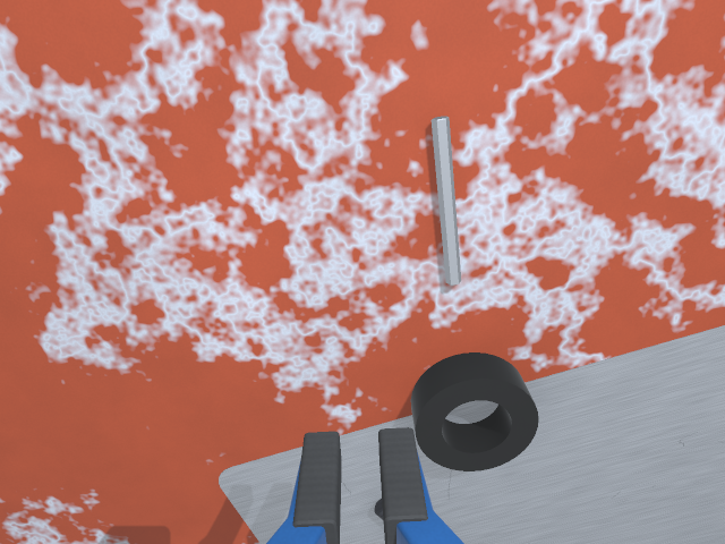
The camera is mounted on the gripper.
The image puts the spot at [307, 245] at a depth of 200 millimeters.
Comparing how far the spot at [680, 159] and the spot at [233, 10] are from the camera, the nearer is the spot at [233, 10].
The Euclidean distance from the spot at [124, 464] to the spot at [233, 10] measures 225 millimeters.
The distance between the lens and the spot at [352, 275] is 207 millimeters.
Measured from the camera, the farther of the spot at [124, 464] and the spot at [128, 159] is the spot at [124, 464].
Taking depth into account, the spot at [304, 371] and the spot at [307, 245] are 65 millimeters apart.
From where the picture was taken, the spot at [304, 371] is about 229 millimeters away.
